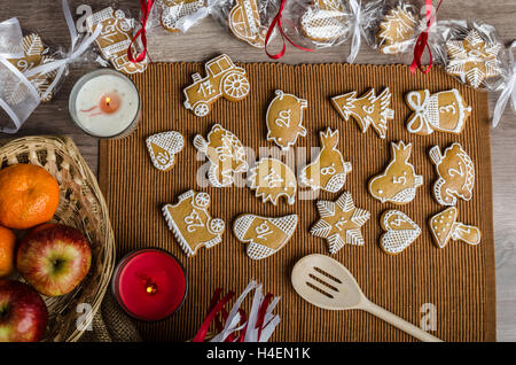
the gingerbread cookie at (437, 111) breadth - 4.0 centimetres
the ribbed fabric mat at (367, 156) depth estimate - 72.0 centimetres
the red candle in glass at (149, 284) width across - 7.5 centimetres
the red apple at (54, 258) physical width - 7.3 centimetres
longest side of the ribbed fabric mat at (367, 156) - 43.6 centimetres
